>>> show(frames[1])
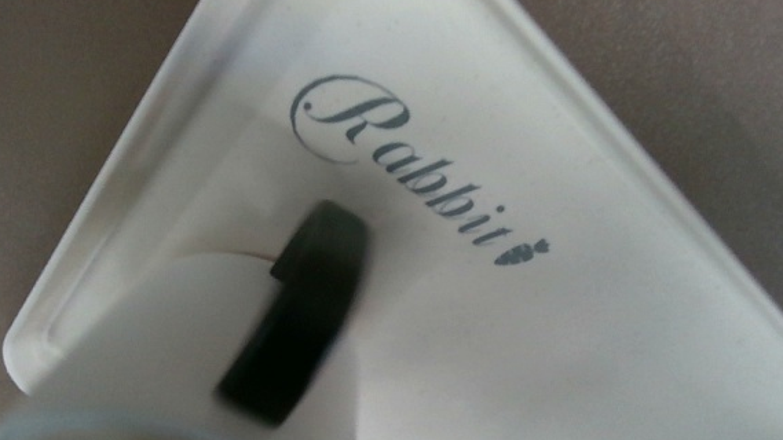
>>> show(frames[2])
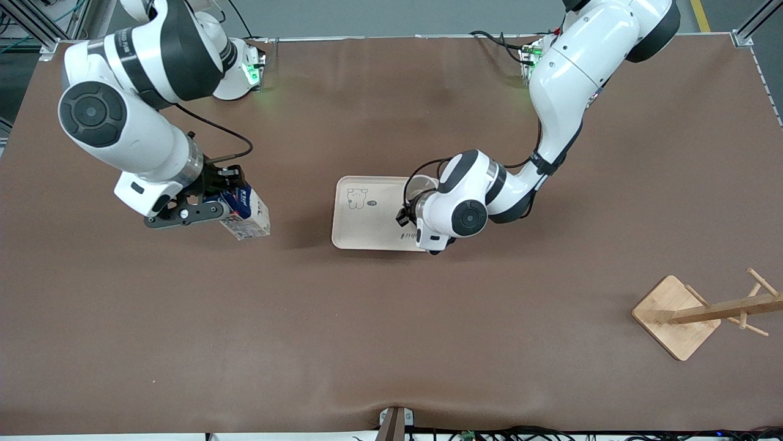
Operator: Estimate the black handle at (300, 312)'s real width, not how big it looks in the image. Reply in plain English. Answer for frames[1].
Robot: Something like 2 centimetres.
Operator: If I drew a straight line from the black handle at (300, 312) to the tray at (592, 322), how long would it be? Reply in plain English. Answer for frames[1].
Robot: Close to 11 centimetres.
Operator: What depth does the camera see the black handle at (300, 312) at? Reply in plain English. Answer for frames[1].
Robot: It's about 13 centimetres away.
